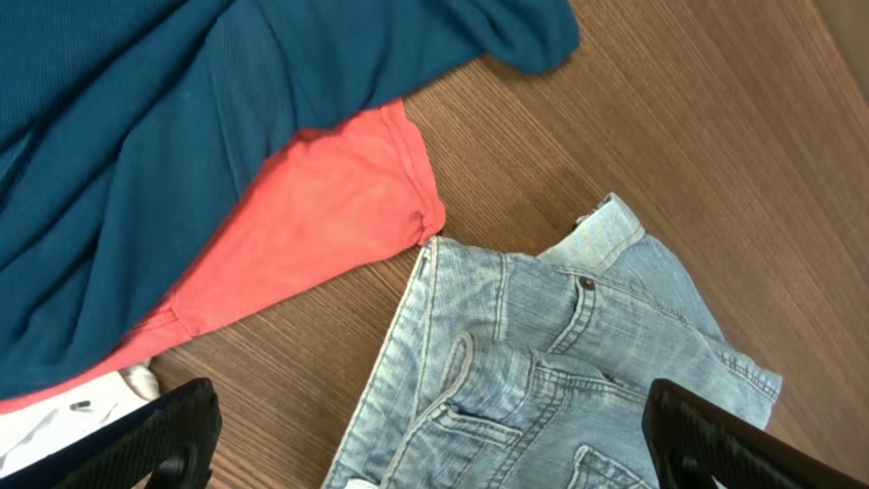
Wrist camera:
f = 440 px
left or right the denim at pixel 532,344	Right.
